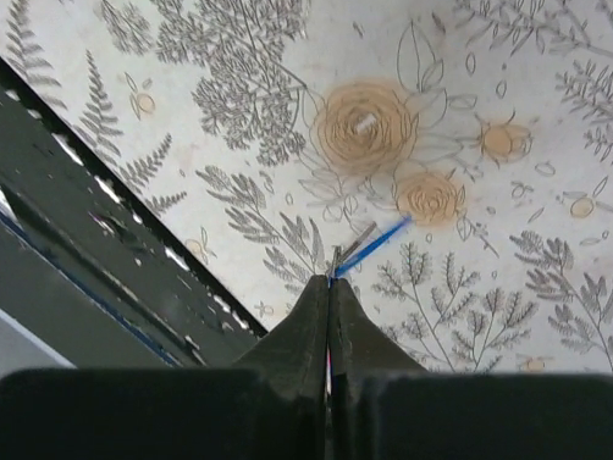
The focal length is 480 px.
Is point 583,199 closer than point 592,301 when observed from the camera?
Yes

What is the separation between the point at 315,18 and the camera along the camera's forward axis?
0.555 ft

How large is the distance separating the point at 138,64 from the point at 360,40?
3.44 inches

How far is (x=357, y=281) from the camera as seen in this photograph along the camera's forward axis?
0.234 m

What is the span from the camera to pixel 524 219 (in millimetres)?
200

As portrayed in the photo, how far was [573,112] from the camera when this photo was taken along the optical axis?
172 millimetres

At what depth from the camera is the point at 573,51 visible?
16.1 centimetres

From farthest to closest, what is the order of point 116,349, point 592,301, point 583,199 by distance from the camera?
point 116,349 > point 592,301 > point 583,199

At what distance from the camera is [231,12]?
6.81 inches

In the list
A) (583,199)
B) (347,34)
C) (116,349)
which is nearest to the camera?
(347,34)

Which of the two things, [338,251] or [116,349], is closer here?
[338,251]

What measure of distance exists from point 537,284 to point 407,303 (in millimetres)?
62

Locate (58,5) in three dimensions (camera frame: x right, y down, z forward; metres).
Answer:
(-0.093, -0.084, 0.182)

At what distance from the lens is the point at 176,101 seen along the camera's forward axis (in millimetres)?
196

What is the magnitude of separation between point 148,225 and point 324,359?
17.1 cm

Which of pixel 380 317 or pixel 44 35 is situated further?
pixel 380 317

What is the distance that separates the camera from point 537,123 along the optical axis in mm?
177

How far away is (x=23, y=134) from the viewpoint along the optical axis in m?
0.216

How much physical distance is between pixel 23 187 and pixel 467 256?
0.211 meters

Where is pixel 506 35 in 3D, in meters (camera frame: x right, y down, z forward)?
(0.070, -0.068, 0.162)

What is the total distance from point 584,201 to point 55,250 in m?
0.252

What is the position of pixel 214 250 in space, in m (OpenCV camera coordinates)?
(-0.045, 0.010, 0.237)

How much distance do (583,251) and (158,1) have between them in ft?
0.663
